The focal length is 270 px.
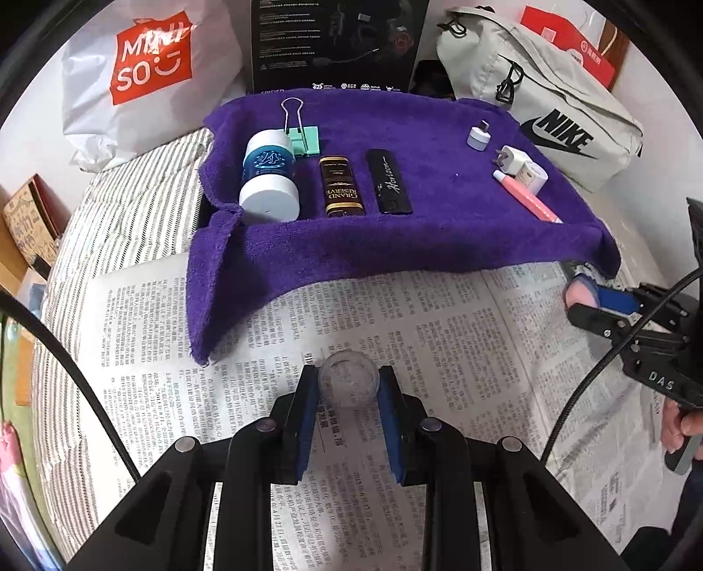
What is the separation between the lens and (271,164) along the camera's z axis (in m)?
0.138

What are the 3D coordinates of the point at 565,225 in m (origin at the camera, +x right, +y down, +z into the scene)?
(0.167, -0.060, 0.149)

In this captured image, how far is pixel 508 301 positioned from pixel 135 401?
0.234m

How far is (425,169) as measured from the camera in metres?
0.204

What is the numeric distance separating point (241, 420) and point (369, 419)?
6.0 cm

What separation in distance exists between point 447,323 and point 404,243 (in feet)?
0.170

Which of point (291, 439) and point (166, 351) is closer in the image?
point (291, 439)

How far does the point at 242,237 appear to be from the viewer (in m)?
0.113

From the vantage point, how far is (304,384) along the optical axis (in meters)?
0.104

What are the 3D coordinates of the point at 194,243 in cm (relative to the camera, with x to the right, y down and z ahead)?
(-7.1, -2.9, 10.9)

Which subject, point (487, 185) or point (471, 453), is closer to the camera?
point (471, 453)

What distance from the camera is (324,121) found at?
0.742ft

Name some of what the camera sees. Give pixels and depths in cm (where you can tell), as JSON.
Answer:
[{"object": "newspaper", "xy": [440, 334], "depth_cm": 14.2}, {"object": "black box", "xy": [333, 45]}, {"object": "mint binder clip", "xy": [303, 138], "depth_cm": 18.9}, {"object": "blue-and-white bottle", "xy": [266, 175], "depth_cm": 13.3}, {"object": "pink tube", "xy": [524, 197], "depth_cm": 19.7}, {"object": "white charger", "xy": [511, 161], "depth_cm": 21.0}]

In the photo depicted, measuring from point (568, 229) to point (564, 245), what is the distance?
1.6cm

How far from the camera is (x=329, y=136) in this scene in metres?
0.217

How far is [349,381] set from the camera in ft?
0.374

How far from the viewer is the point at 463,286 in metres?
0.159

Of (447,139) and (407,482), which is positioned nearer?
(407,482)
